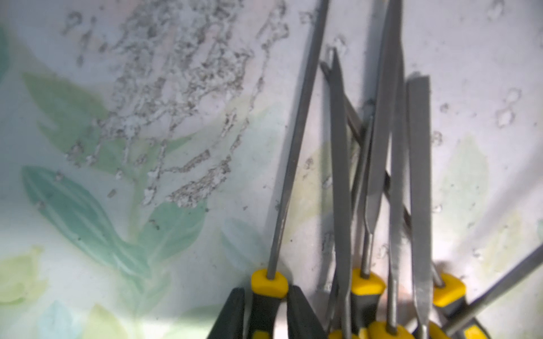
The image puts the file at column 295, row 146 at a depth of 7.8 centimeters.
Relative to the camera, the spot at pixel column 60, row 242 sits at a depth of 8.3 centimeters.
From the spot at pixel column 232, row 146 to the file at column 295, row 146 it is 2.6 centimeters.
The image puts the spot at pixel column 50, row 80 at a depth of 6.9 centimeters.
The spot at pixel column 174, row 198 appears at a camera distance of 8.1 centimeters.
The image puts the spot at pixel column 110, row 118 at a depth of 7.3 centimeters.
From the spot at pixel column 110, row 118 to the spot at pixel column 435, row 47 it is 12.7 centimeters.
